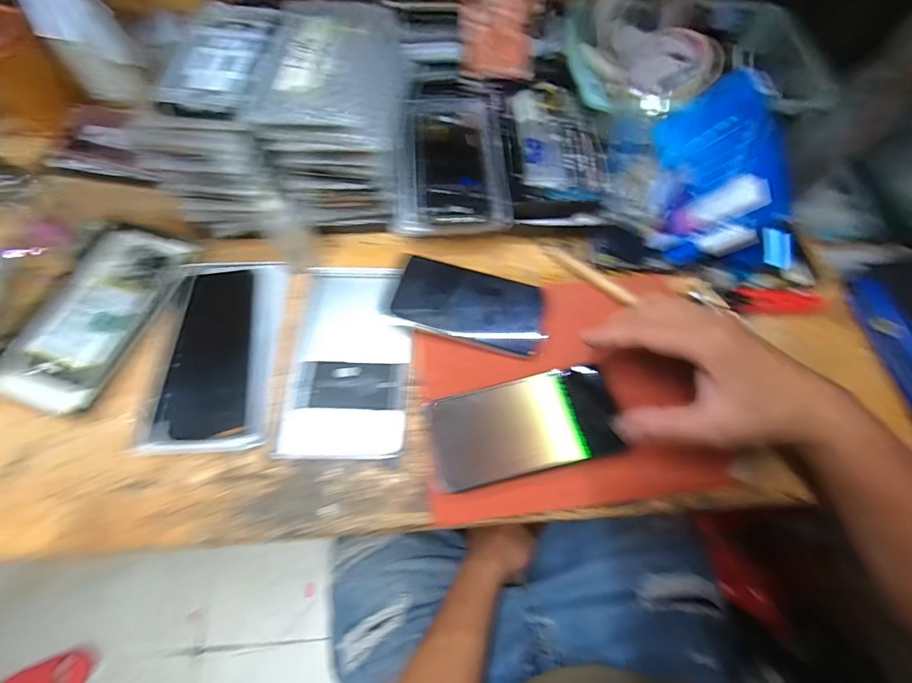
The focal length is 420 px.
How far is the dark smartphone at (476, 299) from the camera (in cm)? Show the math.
Edges: (391, 295), (545, 335)
Physical size across the line of sight ≈ 14.9 cm
Size in pixels = sqrt((545 - 391)^2 + (335 - 295)^2) = 159 px
Distance from the camera = focal length * physical size / size in pixels = 420 * 14.9 / 159 = 39.4 cm
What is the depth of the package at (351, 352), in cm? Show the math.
Edges: (353, 268), (336, 459)
Physical size across the line of sight ≈ 17.1 cm
Size in pixels = sqrt((353 - 336)^2 + (459 - 268)^2) = 192 px
Distance from the camera = focal length * physical size / size in pixels = 420 * 17.1 / 192 = 37.4 cm
